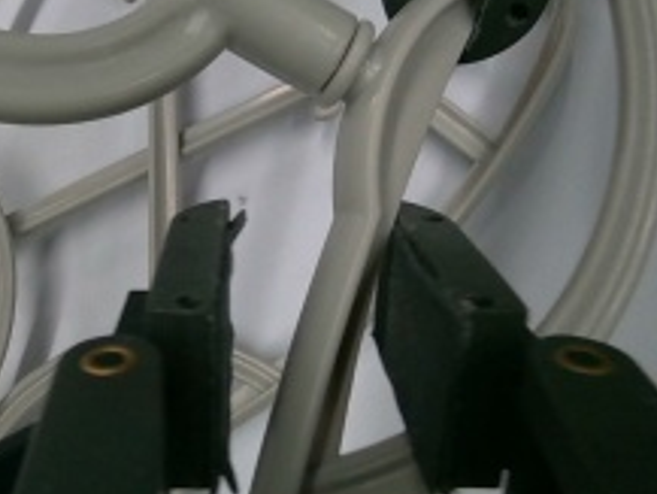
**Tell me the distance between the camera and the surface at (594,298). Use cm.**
about 11cm

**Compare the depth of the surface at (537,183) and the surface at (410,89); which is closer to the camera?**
the surface at (410,89)

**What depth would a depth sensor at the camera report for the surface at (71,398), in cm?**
about 6cm

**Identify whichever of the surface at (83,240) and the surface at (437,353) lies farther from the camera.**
the surface at (83,240)

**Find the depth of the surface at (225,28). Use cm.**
about 9cm

